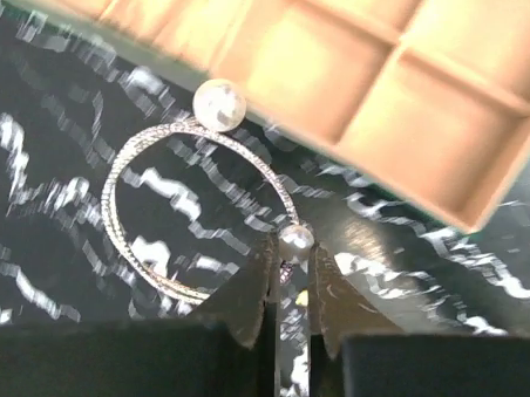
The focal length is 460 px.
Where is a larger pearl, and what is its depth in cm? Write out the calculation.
Position in the image: (218, 105)
Endpoints: (192, 105), (245, 105)
Apparent size = 245 - 192 = 53 px
Physical size: about 1.6 cm
Depth = focal length * physical size / apparent size = 460 * 1.6 / 53 = 13.9 cm
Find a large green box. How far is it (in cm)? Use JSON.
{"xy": [420, 42], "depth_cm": 27.8}
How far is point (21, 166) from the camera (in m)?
0.357
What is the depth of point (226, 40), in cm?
25.5
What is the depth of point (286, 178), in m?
0.312
